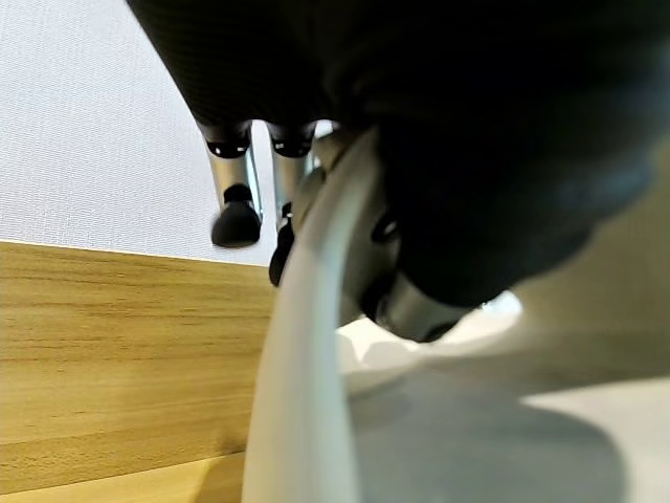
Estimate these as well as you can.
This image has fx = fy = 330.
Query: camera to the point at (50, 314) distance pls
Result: 6.6 cm.
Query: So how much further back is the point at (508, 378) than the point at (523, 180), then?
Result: 5.8 cm.
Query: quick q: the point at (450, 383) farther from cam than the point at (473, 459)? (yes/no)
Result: Yes.
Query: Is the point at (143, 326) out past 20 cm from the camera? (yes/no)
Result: No.
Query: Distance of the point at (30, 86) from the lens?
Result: 11.3 cm.
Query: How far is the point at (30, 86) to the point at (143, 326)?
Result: 10.8 cm.
